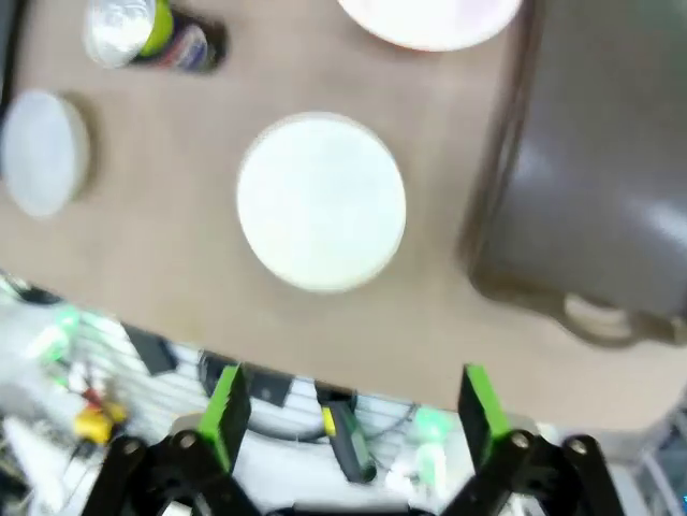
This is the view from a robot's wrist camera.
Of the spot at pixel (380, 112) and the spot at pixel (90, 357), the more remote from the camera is the spot at pixel (90, 357).
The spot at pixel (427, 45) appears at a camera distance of 6.4 in.
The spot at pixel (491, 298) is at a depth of 11.2 in.
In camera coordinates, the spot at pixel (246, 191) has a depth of 9.9 in.
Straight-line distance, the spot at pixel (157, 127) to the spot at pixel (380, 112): 7.4 in.
